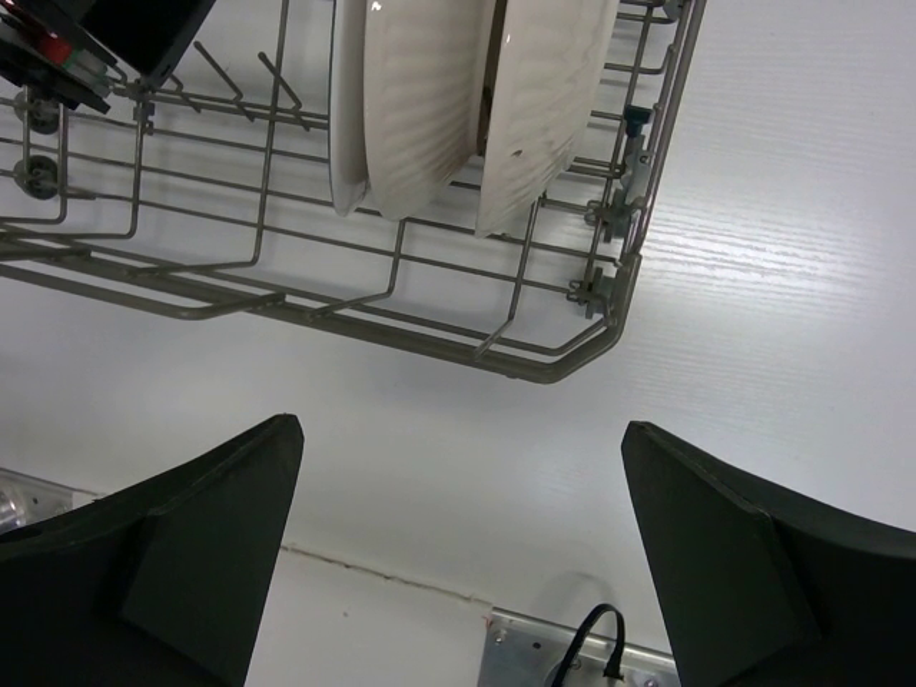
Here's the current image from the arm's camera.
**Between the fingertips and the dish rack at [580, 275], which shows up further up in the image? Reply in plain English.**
The dish rack at [580, 275] is further up in the image.

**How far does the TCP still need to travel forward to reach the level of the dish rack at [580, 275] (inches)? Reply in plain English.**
Along the gripper's pointing direction, the dish rack at [580, 275] lies ahead of the fingertips by 8.6 inches.

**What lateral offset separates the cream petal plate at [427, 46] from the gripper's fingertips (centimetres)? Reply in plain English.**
The arm's lateral step to align the jaws with the cream petal plate at [427, 46] is 1.1 centimetres left.

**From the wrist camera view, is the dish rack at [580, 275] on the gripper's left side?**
nope

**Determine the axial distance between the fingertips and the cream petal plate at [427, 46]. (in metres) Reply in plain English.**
The remaining forward travel before the fingers are even with the cream petal plate at [427, 46] is 0.136 metres.

